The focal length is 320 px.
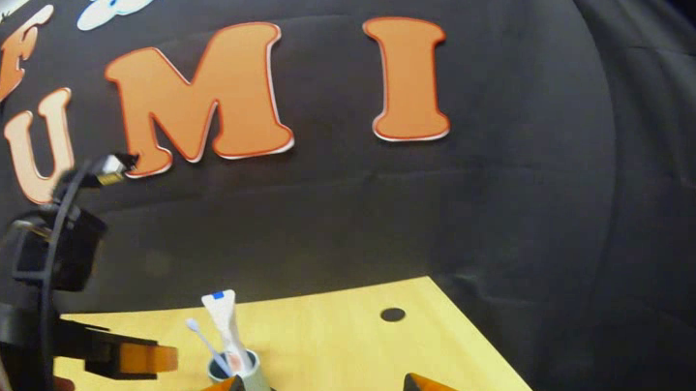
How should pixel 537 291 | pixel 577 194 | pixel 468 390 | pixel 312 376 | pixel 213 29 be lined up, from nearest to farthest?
pixel 468 390 < pixel 312 376 < pixel 213 29 < pixel 577 194 < pixel 537 291

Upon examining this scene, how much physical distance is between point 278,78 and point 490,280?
0.699 meters

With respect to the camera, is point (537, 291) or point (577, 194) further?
point (537, 291)

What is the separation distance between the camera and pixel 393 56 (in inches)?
22.12

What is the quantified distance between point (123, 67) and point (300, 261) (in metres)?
0.625

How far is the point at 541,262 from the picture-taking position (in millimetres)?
647

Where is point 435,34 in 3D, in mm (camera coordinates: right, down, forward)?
(188, -395, 558)

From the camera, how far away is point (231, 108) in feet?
1.776

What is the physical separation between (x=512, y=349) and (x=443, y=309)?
0.366 meters

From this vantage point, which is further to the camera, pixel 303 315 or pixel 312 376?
pixel 303 315

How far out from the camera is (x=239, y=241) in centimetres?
61.4

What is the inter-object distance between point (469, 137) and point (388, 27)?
310mm

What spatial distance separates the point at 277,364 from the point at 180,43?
0.707 meters

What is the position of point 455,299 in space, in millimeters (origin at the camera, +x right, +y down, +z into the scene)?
(282, 289, 722)

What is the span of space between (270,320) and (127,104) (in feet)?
1.953

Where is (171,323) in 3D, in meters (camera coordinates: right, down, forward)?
(-0.389, 0.307, 0.549)

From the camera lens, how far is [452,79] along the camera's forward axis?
0.592m

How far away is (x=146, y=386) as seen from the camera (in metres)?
0.347

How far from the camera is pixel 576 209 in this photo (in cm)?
57.3

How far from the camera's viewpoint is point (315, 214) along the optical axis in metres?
0.629

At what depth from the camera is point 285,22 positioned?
1.677 feet

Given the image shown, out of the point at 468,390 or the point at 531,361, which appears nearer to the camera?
the point at 468,390

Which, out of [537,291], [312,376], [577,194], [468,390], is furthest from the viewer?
[537,291]
